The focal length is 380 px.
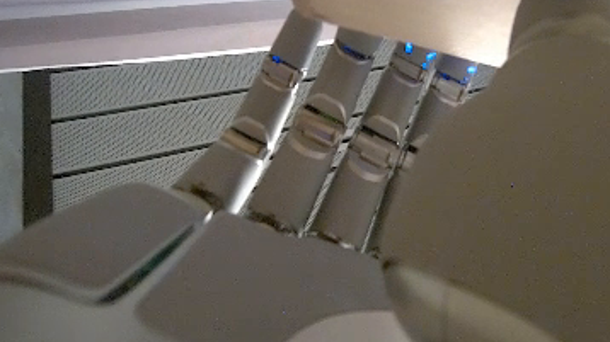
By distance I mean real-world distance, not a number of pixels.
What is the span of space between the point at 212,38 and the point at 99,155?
2.838 feet

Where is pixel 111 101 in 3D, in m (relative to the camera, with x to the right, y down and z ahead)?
(-0.699, -0.247, 1.560)

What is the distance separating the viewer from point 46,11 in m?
0.703

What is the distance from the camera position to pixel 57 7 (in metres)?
0.700

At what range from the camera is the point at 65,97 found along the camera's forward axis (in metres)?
1.549

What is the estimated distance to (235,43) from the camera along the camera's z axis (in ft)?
2.761

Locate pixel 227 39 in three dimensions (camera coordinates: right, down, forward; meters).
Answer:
(-0.156, -0.258, 0.830)

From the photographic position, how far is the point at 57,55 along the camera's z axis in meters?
0.783

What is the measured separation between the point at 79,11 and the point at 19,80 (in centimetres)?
103.2

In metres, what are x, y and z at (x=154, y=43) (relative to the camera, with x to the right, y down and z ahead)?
(-0.288, -0.235, 0.803)

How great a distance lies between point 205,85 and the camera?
1620 millimetres

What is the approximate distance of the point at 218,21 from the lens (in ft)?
2.593

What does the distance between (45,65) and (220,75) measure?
2.876ft

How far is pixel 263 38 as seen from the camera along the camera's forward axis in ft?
2.768

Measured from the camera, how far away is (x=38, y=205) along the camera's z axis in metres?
1.410
